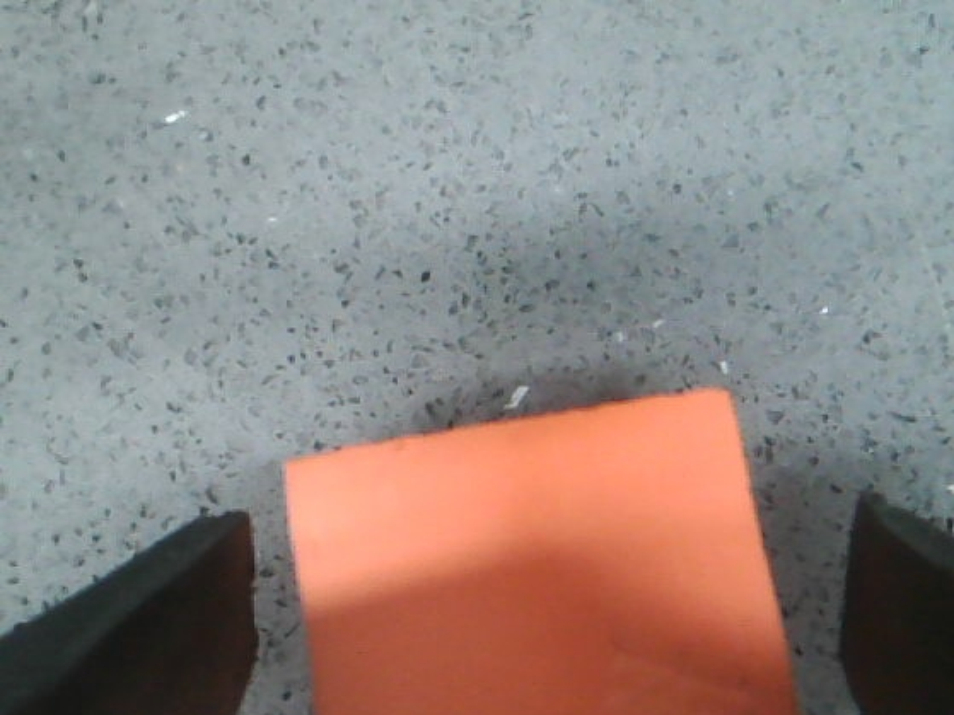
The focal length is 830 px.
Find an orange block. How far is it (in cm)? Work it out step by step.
Pixel: (548, 635)
Edges: (312, 667), (775, 601)
Size in pixels = √((775 − 312)² + (667 − 601)²) = 468 px
Physical size ≈ 5.7 cm
Distance from the camera = focal length × physical size / size in pixels = 830 × 5.7 / 468 = 10.1 cm
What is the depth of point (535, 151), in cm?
18.6
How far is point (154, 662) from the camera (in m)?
0.082
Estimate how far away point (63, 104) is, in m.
0.180
